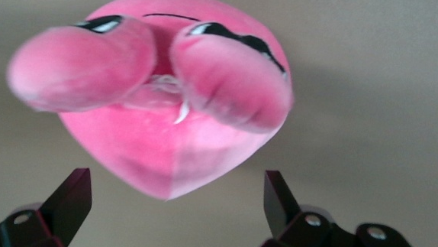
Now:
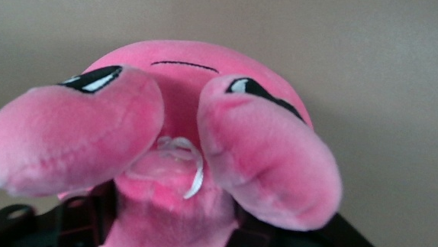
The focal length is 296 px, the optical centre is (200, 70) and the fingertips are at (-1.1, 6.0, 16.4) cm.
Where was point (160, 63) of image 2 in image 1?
[150, 15]
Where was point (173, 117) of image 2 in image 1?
[162, 60]
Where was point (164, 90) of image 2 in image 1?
[156, 38]
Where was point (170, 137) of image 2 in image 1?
[159, 75]
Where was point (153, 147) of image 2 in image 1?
[147, 82]
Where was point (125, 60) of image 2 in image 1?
[120, 11]
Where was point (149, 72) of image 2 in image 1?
[143, 22]
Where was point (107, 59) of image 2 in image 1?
[104, 10]
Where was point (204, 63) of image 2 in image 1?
[190, 15]
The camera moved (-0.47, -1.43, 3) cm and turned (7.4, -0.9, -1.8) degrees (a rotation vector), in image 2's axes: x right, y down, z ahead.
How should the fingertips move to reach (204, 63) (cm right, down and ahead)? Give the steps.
Match in image 1: (190, 15)
Lens distortion: small
With the camera's turn undone = (190, 15) rotated by (-7.4, 0.9, 1.8) degrees = (196, 54)
Disparity in y = 54 - 63 = -9 px, too small to triangulate
Depth by eye ≈ 19.3 cm
Right of the camera = (x - centre x) × depth / focal length = (204 - 200) × 19.3 / 296 = 0.3 cm
Down from the camera = (y - centre y) × depth / focal length = (63 - 70) × 19.3 / 296 = -0.5 cm
From the fingertips = (right, down, depth) - fingertips = (0.3, -0.5, 19.3) - (-1.1, 6.0, 16.4) = (1.4, -6.5, 2.9) cm
Between the fingers? no
